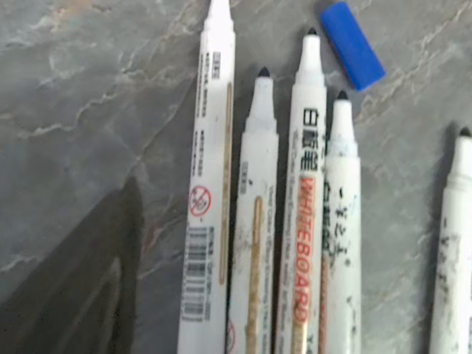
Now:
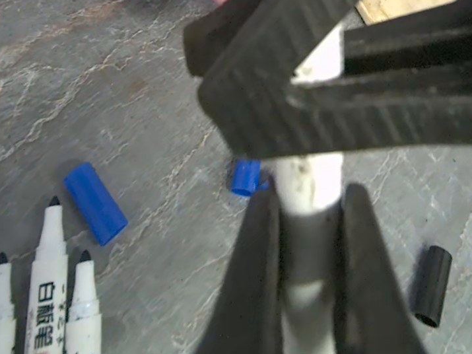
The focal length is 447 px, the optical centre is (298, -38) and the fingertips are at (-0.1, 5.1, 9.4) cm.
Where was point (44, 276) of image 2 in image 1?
[308, 101]
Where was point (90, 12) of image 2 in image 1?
out of view
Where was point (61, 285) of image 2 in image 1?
[322, 116]
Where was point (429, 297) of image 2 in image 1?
out of view
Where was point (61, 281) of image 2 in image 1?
[323, 111]
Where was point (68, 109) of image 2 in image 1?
out of view
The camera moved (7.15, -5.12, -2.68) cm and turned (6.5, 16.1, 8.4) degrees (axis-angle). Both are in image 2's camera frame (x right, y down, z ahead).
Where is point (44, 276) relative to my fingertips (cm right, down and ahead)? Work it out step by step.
In image 1: (308, 101)
Lens distortion: small
With the camera's turn undone = (308, 101) rotated by (-6.5, -16.1, -8.4) degrees = (204, 170)
Shift in x = 204 - 44 = 160 px
Pixels from centre = 204 - 298 = -94 px
Depth = (focal length * move right - pixels from centre * move ahead) / shift = (447 * 7.15 - (-94) * (-2.68)) / 160 = (3196.05 - 251.92) / 160 = 2944.13 / 160 = 18.4 cm
Right of the camera: about -10.5 cm
Down from the camera: about 12.1 cm
Offset = (right, down, depth) - fingertips = (-10.5, 12.1, 18.4) - (-0.1, 5.1, 9.4) = (-10.4, 7.0, 9.0) cm
Between the fingers? no
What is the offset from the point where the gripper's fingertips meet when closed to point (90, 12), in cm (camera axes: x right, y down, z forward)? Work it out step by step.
In image 1: out of view, so can't triangulate
Depth: about 26.3 cm
Right of the camera = (x - centre x) * depth / focal length = (90 - 298) * 26.3 / 447 = -12.2 cm
Down from the camera = (y - centre y) * depth / focal length = (12 - (-38)) * 26.3 / 447 = 2.9 cm
Offset = (right, down, depth) - fingertips = (-12.2, 2.9, 26.3) - (-0.1, 5.1, 9.4) = (-12.1, -2.2, 16.9) cm
Between the fingers? no
